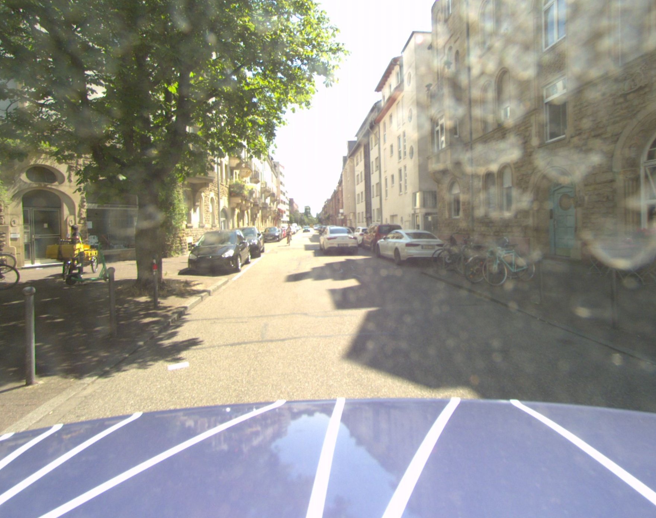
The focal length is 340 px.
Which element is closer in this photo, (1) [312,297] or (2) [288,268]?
(1) [312,297]

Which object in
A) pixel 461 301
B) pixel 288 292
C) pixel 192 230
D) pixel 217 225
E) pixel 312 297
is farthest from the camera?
pixel 217 225

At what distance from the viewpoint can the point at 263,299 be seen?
819 centimetres

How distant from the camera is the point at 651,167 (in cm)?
784

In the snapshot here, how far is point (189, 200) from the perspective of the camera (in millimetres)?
20666

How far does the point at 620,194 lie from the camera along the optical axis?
8433 millimetres

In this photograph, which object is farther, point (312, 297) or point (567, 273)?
point (567, 273)

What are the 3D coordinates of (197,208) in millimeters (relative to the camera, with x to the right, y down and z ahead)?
(-8119, -3213, 21363)

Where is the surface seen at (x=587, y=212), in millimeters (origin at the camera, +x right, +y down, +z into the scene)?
(7608, -1353, 9491)

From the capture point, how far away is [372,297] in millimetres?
7904

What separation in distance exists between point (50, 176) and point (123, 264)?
454 cm

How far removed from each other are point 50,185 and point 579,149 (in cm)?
1925

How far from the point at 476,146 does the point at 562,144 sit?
5515 mm

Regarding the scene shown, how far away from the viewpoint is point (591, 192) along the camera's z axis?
9.29 metres

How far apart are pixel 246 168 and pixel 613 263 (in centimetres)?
3470

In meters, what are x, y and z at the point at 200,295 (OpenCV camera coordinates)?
(-3.03, 0.86, 8.37)

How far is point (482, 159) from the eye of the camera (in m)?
15.0

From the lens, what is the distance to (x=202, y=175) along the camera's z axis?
29.1ft

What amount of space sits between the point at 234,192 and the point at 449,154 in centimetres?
2102

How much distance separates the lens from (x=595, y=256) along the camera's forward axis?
935 cm

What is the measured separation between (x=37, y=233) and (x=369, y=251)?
15.3 meters

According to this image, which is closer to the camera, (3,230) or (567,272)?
(567,272)

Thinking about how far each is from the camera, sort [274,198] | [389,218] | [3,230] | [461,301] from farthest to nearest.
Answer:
[274,198] > [389,218] > [3,230] > [461,301]
